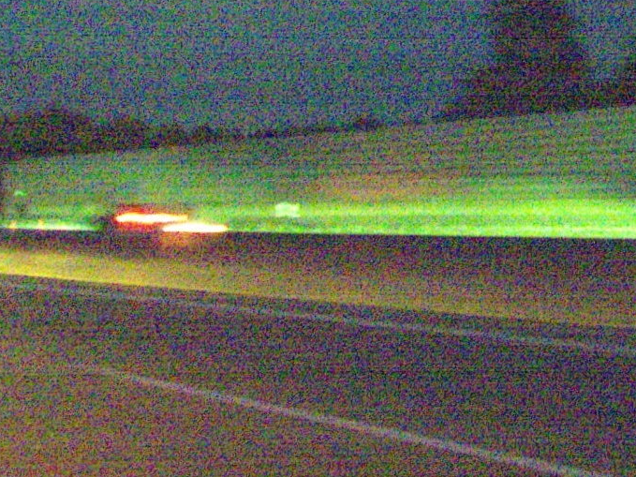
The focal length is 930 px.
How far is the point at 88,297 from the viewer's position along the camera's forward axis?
16.5 metres

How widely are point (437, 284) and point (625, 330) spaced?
297cm

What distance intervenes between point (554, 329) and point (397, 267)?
114 inches

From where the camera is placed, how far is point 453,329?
10.7 m

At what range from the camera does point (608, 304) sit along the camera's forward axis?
10.2m

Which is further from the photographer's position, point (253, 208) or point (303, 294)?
point (253, 208)

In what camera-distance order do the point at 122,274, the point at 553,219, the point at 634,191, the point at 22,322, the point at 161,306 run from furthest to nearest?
1. the point at 553,219
2. the point at 634,191
3. the point at 122,274
4. the point at 161,306
5. the point at 22,322

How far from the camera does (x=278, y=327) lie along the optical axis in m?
11.4

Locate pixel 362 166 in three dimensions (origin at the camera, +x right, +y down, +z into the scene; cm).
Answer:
(205, -310, 4121)

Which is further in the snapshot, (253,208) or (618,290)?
(253,208)

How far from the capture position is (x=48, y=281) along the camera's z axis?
20107 mm

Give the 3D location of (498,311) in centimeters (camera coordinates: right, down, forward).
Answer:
(221, 87, 1125)

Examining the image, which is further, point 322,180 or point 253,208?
point 253,208

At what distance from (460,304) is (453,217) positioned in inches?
1008

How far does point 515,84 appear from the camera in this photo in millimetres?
56648

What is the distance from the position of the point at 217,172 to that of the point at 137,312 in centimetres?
3614

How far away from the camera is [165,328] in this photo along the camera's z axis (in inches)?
468

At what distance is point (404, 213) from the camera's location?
129 feet

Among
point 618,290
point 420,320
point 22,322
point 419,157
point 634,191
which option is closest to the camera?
point 618,290

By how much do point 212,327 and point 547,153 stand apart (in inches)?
953

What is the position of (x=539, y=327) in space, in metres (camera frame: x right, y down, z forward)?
(2.54, 0.99, 10.45)

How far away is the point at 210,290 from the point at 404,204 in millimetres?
24314

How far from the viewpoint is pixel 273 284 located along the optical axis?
14.7 meters
